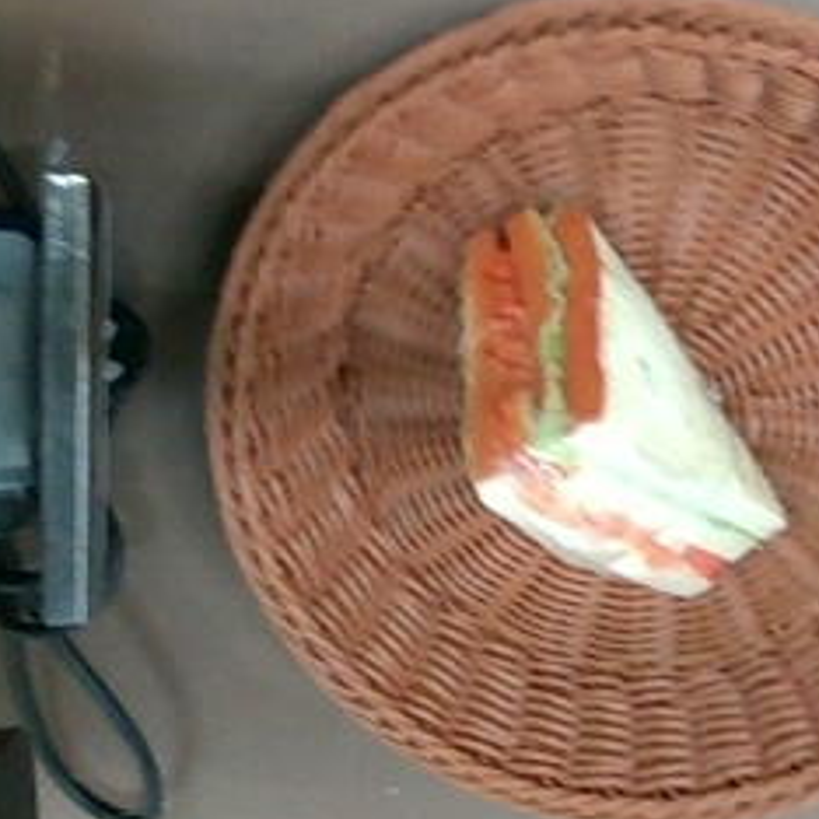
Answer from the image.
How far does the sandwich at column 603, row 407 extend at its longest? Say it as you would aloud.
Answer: fifteen centimetres
